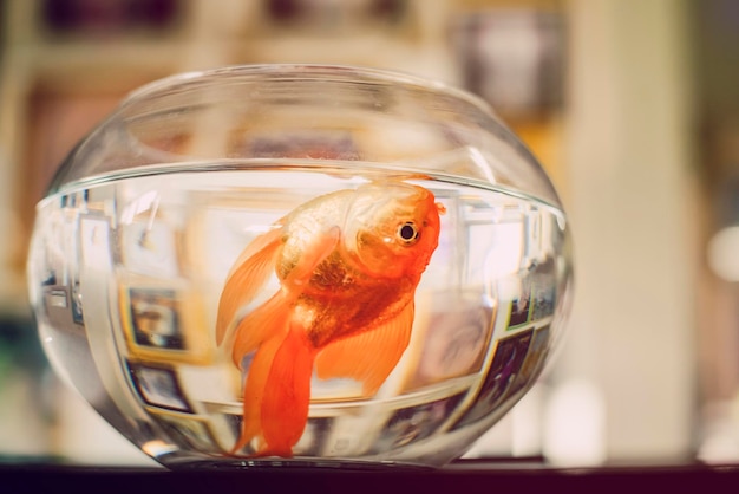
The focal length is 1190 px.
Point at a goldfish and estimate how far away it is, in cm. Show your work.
Location: (325, 303)
Edges: (233, 452), (405, 182)
Apparent size = √((405 − 233)² + (452 − 182)²) = 320 px
Real size ≈ 11.4 cm
Distance from the camera = focal length × real size / apparent size = 1190 × 11.4 / 320 = 42.4 cm
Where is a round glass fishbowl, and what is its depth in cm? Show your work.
Location: (302, 268)
Edges: (28, 268), (567, 268)
Apparent size = 567 − 28 = 539 px
Real size ≈ 20.1 cm
Distance from the camera = focal length × real size / apparent size = 1190 × 20.1 / 539 = 44.4 cm
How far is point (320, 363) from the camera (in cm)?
42.6
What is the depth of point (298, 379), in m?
0.421
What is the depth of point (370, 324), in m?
0.427
